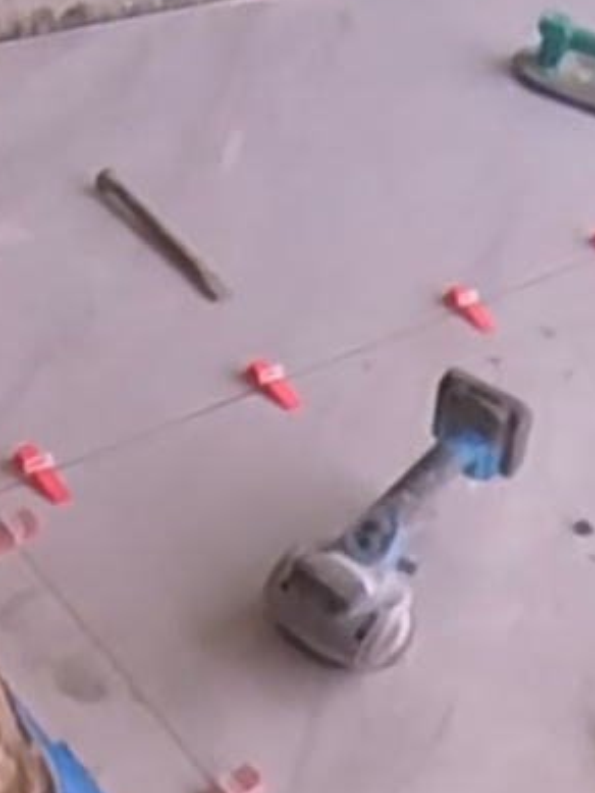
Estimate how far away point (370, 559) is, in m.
1.24
